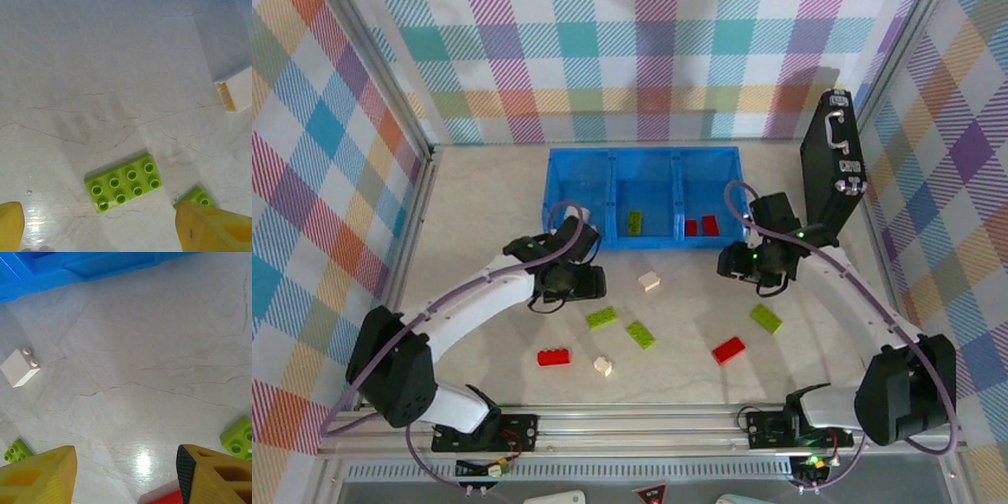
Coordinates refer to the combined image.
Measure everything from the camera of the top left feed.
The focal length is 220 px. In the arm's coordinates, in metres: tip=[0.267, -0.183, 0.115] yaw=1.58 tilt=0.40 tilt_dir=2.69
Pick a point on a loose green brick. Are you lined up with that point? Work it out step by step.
Loose green brick: at (124, 189)
Going straight down, the gripper lands at: (78, 161)
Error right in the picture ≈ 0.039 m
Error up in the picture ≈ -0.023 m
Picture right, in the arm's axes = (cos(yaw), sin(yaw)) = (cos(1.58), sin(1.58)) = (-0.009, 1.000)
Picture up, in the arm's axes = (-sin(yaw), cos(yaw)) = (-1.000, -0.009)
Move = error right * picture right + error up * picture up = 0.039 * (-0.009, 1.000) + (-0.023) * (-1.000, -0.009) = (0.023, 0.039) m
Goal = tip + move = (0.267, -0.183) + (0.023, 0.039) = (0.290, -0.144) m
Distance to move = sqrt(0.023^2 + 0.039^2) = 0.045 m
Lined up (within 0.02 m)? 0.045 >= 0.02, so no
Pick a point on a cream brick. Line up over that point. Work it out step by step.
Cream brick: at (244, 86)
Going straight down, the gripper lands at: (78, 161)
Error right in the picture ≈ 0.143 m
Error up in the picture ≈ 0.065 m
Picture right, in the arm's axes = (cos(yaw), sin(yaw)) = (cos(1.58), sin(1.58)) = (-0.009, 1.000)
Picture up, in the arm's axes = (-sin(yaw), cos(yaw)) = (-1.000, -0.009)
Move = error right * picture right + error up * picture up = 0.143 * (-0.009, 1.000) + 0.065 * (-1.000, -0.009) = (-0.066, 0.142) m
Goal = tip + move = (0.267, -0.183) + (-0.066, 0.142) = (0.201, -0.041) m
Distance to move = sqrt((-0.066)^2 + 0.142^2) = 0.157 m
Lined up already (within 0.02 m)? 0.157 >= 0.02, so no
